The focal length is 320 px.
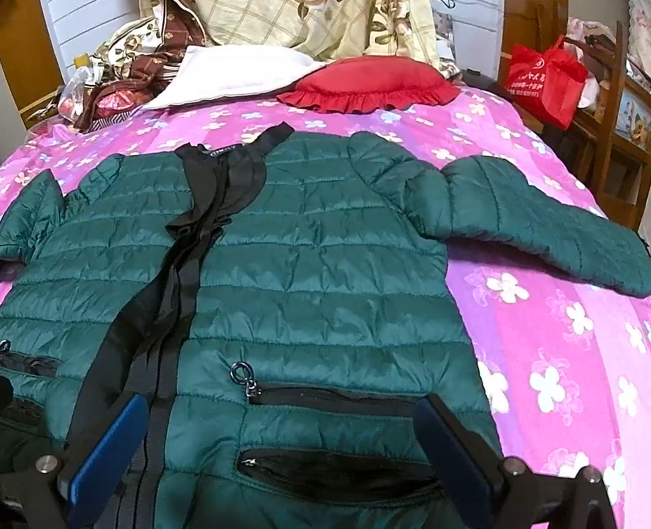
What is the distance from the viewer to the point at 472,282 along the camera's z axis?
277 mm

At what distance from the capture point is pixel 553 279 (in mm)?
285

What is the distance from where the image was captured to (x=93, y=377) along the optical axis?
15.7 cm

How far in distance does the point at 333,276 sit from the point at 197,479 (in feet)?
0.55

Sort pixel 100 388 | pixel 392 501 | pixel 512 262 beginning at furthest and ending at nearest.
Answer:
pixel 512 262, pixel 100 388, pixel 392 501

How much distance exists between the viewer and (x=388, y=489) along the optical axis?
5.27 inches

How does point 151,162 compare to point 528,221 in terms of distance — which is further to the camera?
point 151,162

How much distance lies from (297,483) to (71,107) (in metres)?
1.21

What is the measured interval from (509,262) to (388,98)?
44.2 centimetres

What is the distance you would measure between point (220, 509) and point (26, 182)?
2.714 feet

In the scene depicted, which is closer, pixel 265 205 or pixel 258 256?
pixel 258 256

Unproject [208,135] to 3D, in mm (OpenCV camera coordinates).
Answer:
(-199, -239, 519)

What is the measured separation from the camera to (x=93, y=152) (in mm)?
543

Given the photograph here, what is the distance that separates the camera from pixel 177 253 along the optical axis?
0.26 metres

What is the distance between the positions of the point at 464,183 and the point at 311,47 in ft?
2.81

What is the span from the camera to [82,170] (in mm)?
479

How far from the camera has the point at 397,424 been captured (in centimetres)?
16.4

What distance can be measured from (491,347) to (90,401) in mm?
294

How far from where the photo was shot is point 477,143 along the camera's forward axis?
1.667 feet

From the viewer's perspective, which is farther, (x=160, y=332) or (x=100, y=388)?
(x=160, y=332)

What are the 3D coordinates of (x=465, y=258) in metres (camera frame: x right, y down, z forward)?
(0.140, -0.009, 0.300)

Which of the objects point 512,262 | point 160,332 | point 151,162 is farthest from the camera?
point 151,162

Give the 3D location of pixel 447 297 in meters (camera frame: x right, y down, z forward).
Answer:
(0.095, 0.023, 0.236)
